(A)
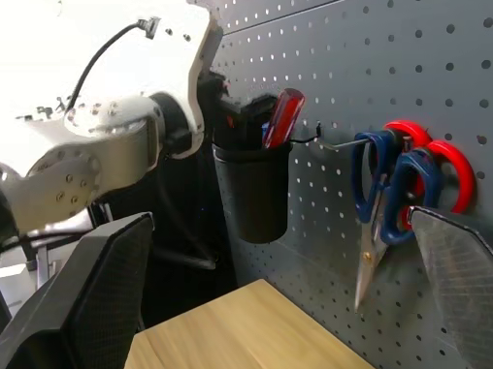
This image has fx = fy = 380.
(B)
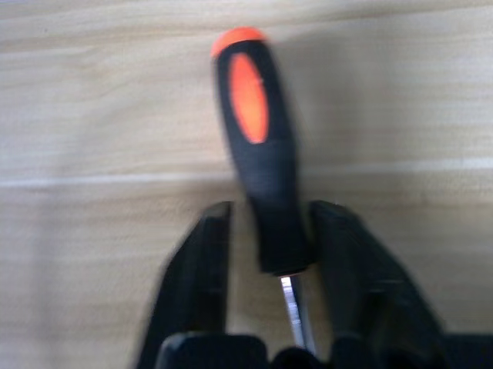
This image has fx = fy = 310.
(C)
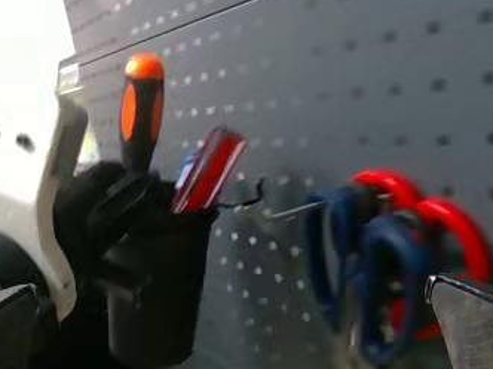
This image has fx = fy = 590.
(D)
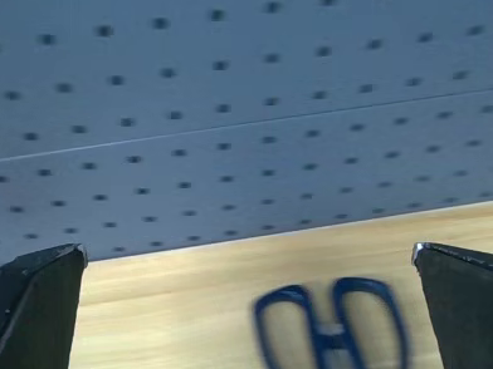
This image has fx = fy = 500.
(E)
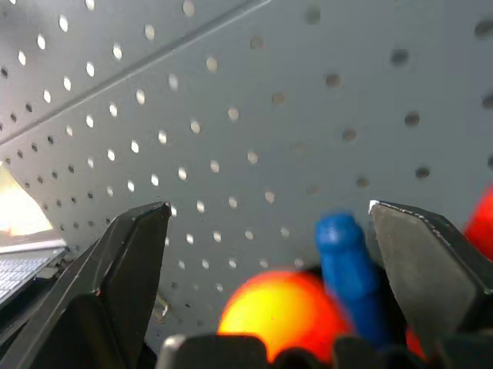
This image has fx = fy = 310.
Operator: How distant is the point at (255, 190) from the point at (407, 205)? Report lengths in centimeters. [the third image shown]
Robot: Best guess: 13.3cm.
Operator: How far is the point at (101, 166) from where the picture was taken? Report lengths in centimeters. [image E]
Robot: Close to 20.7cm.
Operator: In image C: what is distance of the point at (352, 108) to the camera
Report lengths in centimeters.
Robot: About 31.1cm.
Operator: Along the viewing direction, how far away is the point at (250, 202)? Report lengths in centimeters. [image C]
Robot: Maybe 39.8cm.
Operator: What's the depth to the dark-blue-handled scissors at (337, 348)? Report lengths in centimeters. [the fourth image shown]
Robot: The dark-blue-handled scissors at (337, 348) sits about 26.3cm away.
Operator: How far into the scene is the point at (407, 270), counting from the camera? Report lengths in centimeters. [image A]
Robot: 33.6cm from the camera.
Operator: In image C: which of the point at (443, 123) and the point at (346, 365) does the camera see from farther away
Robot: I think the point at (346, 365).
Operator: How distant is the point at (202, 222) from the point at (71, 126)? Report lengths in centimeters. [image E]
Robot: It comes to 10.9cm.
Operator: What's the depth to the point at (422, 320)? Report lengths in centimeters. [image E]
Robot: I'd say 7.6cm.
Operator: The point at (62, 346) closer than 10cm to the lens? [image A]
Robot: Yes.
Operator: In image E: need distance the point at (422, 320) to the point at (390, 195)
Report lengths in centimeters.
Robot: Around 7.5cm, point to point.
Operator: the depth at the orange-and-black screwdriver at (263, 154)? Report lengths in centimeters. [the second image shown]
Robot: About 10.2cm from the camera.
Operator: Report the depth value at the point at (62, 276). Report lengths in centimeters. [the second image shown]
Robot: Close to 12.1cm.
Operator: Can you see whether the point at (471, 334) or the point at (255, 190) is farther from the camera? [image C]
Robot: Probably the point at (255, 190).
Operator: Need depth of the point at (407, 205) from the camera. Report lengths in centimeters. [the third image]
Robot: 28.3cm.
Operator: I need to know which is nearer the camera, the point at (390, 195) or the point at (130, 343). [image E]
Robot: The point at (130, 343) is closer to the camera.
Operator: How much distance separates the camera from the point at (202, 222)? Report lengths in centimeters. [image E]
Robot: Estimated at 19.9cm.
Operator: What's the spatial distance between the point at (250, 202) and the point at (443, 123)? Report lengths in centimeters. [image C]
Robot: The distance is about 15.8cm.
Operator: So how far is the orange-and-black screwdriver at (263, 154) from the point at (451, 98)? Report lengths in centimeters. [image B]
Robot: roughly 8.2cm
